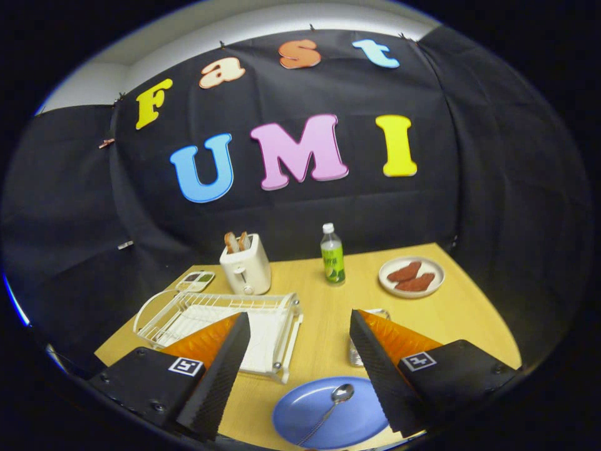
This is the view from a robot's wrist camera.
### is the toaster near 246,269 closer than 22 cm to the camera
no

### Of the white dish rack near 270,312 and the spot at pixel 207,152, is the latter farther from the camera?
yes

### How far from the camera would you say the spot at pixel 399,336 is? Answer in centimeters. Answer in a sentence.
In this image, the depth of the spot at pixel 399,336 is roughly 8.8 cm.

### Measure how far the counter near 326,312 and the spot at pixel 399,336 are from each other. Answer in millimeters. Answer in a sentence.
Measured in 3D, the distance from the counter near 326,312 to the spot at pixel 399,336 is 424 mm.

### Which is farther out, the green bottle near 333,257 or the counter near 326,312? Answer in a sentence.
As for the green bottle near 333,257 and the counter near 326,312, the farther away is the green bottle.

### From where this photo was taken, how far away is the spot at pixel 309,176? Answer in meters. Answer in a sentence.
The distance from the camera to the spot at pixel 309,176 is 0.749 m.

